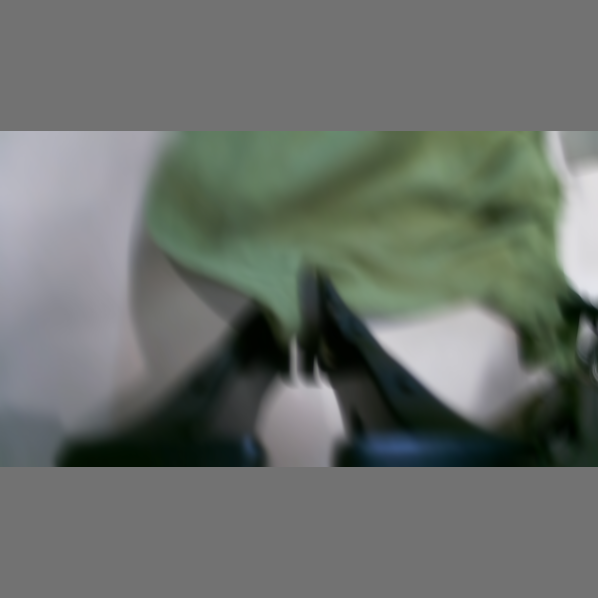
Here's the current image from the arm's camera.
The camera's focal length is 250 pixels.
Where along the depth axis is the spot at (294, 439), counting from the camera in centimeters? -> About 16 centimetres.
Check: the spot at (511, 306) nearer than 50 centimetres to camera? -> Yes.
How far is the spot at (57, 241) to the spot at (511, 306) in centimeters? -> About 37 centimetres.
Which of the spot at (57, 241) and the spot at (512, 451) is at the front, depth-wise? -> The spot at (512, 451).
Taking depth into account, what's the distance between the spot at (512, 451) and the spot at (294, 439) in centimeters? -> About 15 centimetres.
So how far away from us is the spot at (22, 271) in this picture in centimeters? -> About 10 centimetres.
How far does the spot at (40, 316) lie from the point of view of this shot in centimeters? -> About 11 centimetres.
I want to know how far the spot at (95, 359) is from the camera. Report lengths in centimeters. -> About 12 centimetres.
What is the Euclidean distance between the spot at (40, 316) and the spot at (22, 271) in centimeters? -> About 2 centimetres.
